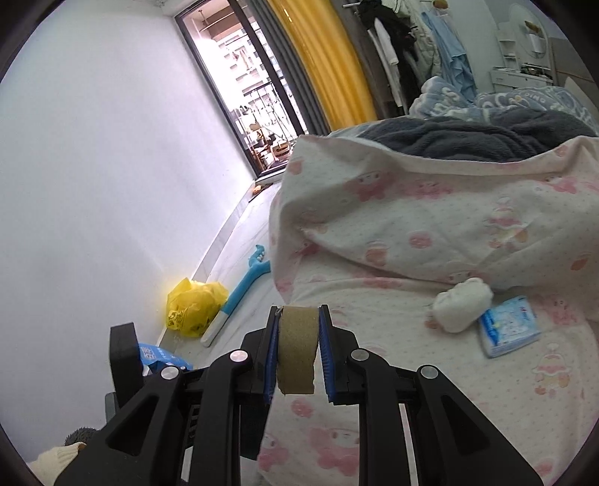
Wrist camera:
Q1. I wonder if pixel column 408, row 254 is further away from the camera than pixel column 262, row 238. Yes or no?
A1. No

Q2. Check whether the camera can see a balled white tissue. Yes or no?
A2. Yes

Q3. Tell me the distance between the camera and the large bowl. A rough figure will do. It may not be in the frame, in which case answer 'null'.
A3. null

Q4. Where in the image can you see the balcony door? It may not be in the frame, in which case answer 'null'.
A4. column 243, row 86

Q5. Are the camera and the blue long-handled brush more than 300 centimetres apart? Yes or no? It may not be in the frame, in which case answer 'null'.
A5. No

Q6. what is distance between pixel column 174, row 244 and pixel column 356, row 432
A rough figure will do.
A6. Approx. 129 centimetres

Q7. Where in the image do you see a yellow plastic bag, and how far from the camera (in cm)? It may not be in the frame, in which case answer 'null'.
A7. column 195, row 307, 95 centimetres

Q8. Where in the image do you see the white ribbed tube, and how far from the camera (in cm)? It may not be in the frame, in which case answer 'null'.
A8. null

